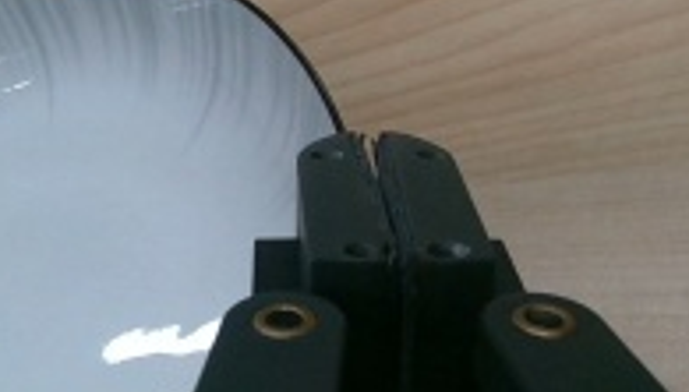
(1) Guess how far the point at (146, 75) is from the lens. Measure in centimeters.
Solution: 17
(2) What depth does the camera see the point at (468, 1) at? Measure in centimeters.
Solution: 20
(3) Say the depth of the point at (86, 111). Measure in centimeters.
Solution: 18
